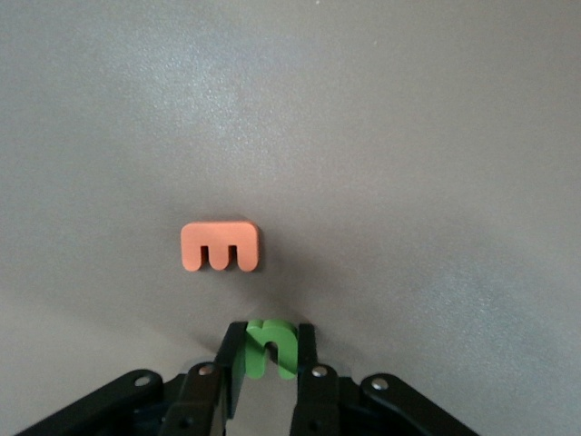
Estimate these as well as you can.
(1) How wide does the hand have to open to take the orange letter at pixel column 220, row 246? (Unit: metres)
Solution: 0.020 metres
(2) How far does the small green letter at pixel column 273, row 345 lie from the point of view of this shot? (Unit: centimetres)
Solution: 15.7 centimetres
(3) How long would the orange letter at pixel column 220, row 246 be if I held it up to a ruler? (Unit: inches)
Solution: 1.3 inches
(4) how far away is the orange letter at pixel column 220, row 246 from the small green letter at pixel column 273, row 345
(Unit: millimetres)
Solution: 51 millimetres
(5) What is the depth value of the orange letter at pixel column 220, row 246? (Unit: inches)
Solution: 5.8 inches
